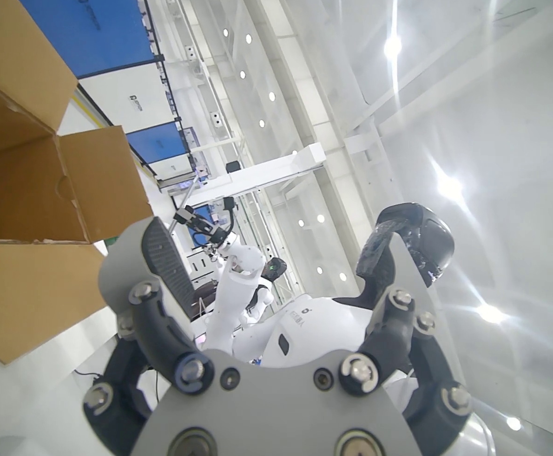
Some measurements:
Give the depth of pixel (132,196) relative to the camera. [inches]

around 18.1 in

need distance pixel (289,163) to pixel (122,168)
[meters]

around 5.095 m

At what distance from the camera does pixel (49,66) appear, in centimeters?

around 34.4 cm

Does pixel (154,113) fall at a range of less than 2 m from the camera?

nope

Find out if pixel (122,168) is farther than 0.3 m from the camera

yep

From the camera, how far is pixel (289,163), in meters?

around 5.304 m

